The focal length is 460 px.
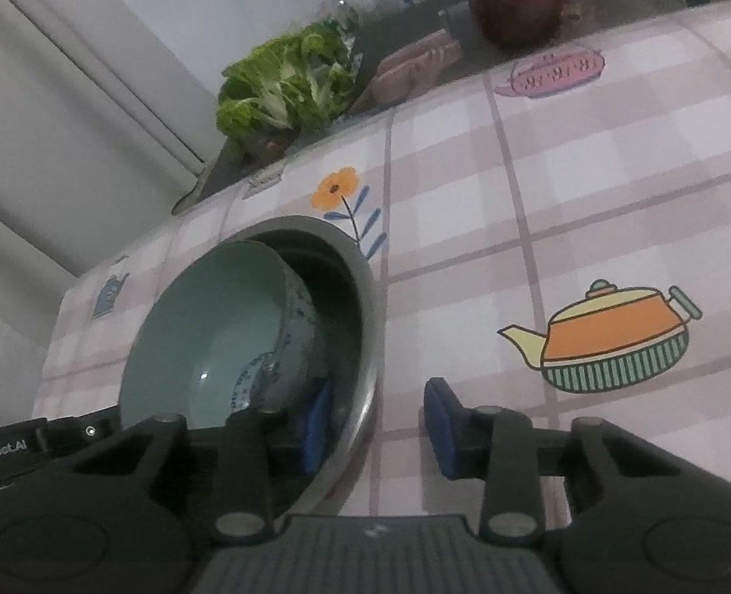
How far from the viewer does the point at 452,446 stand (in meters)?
0.096

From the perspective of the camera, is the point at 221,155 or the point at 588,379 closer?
the point at 588,379

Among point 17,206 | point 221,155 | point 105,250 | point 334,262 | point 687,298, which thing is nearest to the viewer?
point 687,298

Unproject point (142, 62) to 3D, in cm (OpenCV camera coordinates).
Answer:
(-78.4, -81.0, 133.5)

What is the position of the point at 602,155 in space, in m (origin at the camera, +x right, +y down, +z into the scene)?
(0.117, -0.069, 0.200)

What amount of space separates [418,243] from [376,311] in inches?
3.18

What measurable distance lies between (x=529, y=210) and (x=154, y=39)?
155.5 cm

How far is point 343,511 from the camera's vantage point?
0.601 ft

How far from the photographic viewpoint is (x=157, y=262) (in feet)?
1.309

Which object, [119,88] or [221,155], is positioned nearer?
[221,155]

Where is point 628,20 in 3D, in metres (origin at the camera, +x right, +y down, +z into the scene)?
(0.230, -0.241, 0.305)

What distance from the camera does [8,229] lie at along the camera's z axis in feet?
3.380

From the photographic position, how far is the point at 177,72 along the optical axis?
1387mm

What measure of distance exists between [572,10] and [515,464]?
1.439ft

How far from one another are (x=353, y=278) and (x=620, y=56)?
0.216 m

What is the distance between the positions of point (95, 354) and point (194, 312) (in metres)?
0.230

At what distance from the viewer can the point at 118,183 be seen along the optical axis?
56.67 inches

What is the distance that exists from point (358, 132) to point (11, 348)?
1.231 m

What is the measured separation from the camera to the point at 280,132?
1.660ft

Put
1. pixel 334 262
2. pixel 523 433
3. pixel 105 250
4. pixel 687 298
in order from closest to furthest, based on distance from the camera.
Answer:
pixel 523 433 < pixel 687 298 < pixel 334 262 < pixel 105 250

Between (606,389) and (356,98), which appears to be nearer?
(606,389)

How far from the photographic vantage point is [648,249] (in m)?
0.166

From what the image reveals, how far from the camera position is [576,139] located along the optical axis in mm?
214
